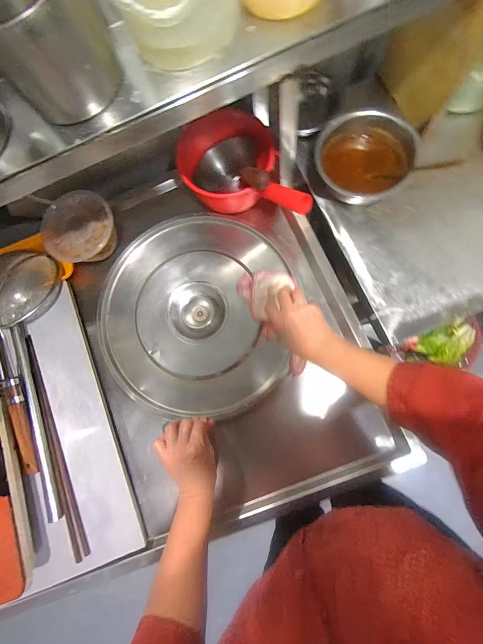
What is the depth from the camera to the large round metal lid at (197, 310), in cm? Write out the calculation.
Edge pixels: (192, 216), (192, 416)
Actual size across the line of sight ≈ 40.0 cm
Size in the image = 416 − 216 = 200 px
Focal length ≈ 270 px
Depth = focal length × actual size ÷ size in the image = 270 × 40.0 ÷ 200 = 54.0 cm
